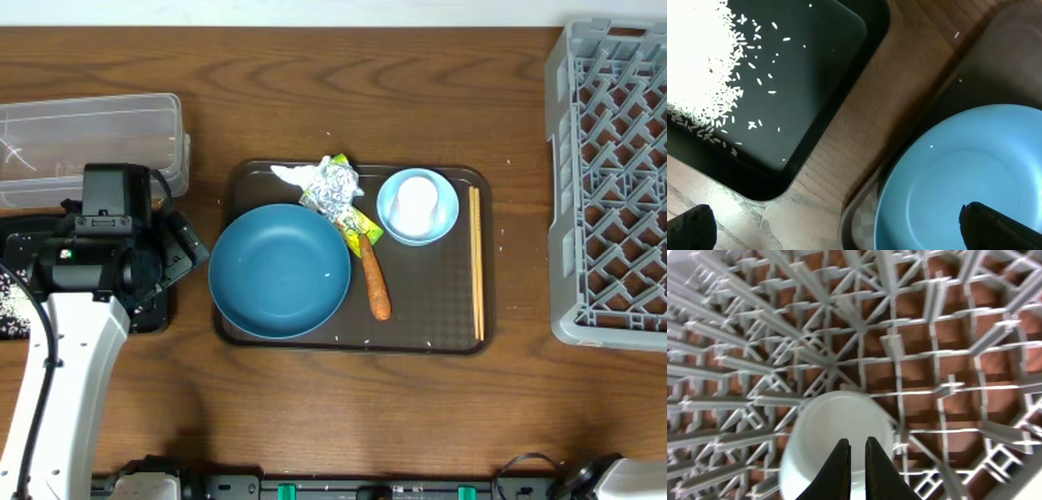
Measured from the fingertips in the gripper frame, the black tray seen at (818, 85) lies 0.016 metres left, 0.002 metres up and 0.153 metres forward.
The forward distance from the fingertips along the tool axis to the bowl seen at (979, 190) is 0.130 metres.
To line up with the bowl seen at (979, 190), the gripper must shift right.
